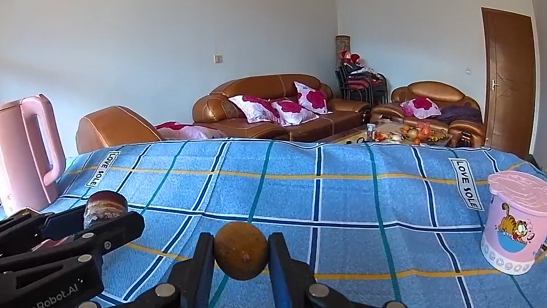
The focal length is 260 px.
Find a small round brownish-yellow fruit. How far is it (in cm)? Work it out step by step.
Location: (241, 249)
Edges: (241, 222), (241, 280)
Apparent size = 280 - 222 = 58 px
Real size: about 2.7 cm
Depth = focal length * real size / apparent size = 260 * 2.7 / 58 = 12.1 cm
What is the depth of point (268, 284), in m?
0.216
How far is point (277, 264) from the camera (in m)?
0.096
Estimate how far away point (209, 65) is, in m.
2.662
